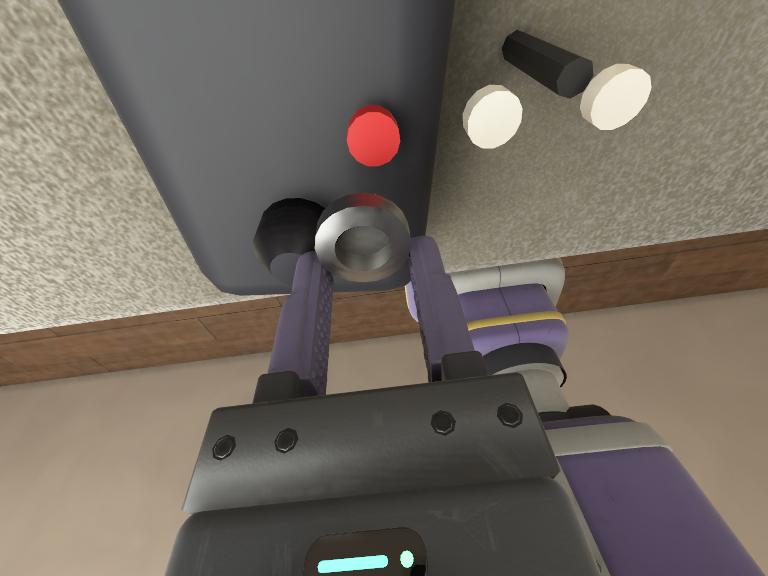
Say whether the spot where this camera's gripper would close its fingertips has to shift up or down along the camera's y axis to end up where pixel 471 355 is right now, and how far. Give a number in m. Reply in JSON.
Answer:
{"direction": "down", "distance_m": 0.029}

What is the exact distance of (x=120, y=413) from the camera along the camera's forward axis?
1.462 m

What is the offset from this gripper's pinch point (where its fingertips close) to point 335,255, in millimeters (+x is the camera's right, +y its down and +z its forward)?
(-11, 0, -15)

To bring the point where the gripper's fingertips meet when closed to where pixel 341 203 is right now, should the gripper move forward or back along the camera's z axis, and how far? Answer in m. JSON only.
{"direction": "back", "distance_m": 0.024}

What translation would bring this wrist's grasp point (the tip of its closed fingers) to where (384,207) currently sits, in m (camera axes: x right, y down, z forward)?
(0.006, -0.015, -0.025)

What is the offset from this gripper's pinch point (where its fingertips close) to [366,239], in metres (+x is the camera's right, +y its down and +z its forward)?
(0.000, -0.007, -0.008)

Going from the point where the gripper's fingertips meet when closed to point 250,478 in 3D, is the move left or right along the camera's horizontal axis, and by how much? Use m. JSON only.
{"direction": "left", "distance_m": 0.019}

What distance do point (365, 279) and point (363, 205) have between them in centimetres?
3.2

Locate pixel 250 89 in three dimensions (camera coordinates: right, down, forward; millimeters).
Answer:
(-49, -72, 118)

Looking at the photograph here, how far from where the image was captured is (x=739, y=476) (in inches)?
39.95

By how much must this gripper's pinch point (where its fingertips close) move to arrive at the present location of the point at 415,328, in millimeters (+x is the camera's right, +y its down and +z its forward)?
(156, 204, 1402)

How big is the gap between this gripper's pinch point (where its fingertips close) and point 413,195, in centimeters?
4.7

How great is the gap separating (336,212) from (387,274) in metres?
0.033

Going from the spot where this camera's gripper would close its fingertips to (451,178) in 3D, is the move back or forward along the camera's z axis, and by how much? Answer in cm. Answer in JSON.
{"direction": "forward", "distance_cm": 9.3}

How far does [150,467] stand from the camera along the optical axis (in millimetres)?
1275

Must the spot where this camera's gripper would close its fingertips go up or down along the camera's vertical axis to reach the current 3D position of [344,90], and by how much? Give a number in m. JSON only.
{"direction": "up", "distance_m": 0.062}

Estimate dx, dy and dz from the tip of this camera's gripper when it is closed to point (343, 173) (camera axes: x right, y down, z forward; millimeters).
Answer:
(-12, -39, 13)

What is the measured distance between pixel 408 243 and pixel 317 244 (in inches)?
1.25

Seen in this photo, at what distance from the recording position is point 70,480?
50.44 inches

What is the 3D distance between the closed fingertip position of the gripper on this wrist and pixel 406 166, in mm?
48
